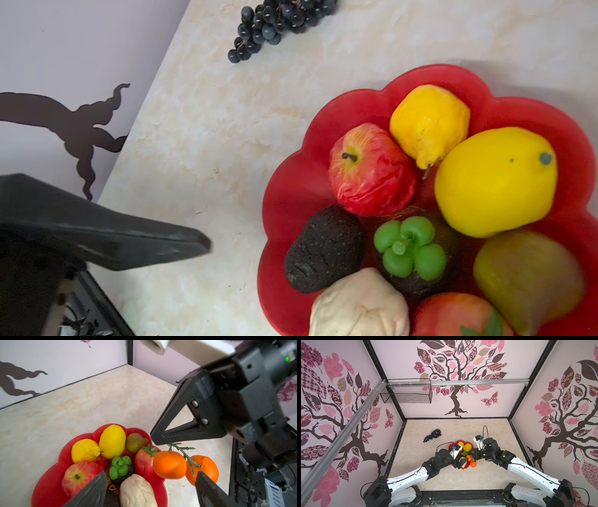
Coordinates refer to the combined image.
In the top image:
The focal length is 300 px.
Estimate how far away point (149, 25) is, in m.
0.611
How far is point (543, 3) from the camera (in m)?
0.259
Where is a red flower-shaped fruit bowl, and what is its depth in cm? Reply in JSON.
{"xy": [299, 178], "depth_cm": 29.7}
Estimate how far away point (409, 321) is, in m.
0.220
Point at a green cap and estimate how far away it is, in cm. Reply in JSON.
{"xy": [409, 248], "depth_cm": 20.5}
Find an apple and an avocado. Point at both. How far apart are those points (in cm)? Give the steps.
Apple: at (370, 169), depth ≈ 22.5 cm
Avocado: at (324, 250), depth ≈ 23.2 cm
Gap across the image ≈ 6.7 cm
Depth gap = 23.2 − 22.5 = 0.7 cm
Total distance = √(gap across the image² + depth gap²) = √(6.7² + 0.7²) = 6.7 cm
